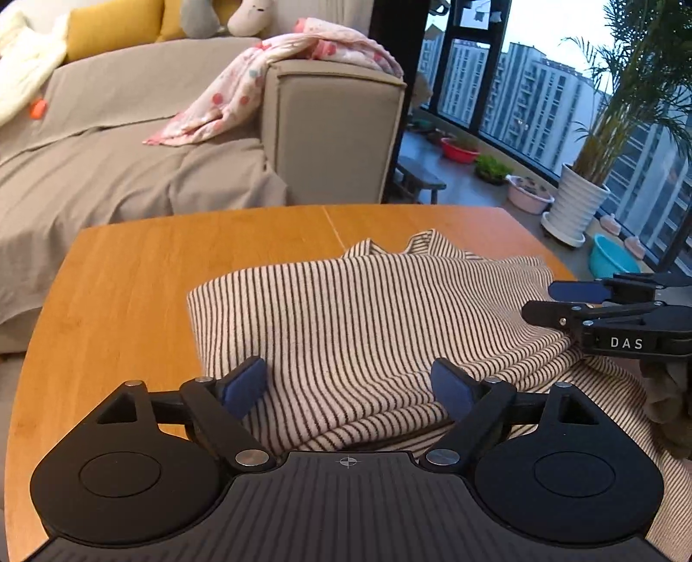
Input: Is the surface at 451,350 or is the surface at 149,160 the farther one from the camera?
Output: surface at 149,160
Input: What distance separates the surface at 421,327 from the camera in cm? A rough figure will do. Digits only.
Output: 18
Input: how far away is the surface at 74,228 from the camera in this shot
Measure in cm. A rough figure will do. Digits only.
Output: 43
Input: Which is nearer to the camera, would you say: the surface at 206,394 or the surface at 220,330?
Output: surface at 206,394
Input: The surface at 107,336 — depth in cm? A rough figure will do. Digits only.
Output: 17
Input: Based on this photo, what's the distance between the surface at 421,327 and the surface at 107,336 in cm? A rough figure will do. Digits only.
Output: 20
